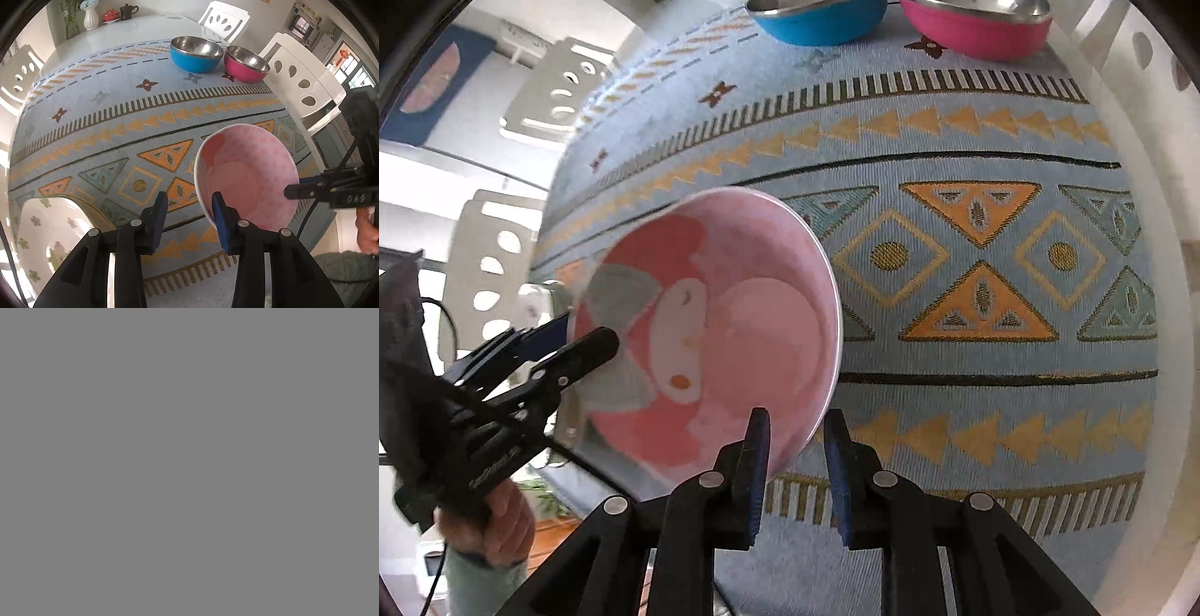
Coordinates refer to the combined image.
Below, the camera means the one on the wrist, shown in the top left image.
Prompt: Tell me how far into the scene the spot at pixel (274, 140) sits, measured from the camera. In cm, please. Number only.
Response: 16.1

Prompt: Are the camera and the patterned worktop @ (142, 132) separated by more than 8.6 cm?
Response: yep

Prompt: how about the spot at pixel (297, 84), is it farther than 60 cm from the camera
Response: nope

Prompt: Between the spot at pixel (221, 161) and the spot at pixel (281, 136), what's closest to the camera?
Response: spot at pixel (221, 161)

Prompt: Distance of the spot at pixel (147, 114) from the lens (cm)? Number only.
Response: 22.9

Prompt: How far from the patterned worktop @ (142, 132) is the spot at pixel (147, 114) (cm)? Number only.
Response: 3.8

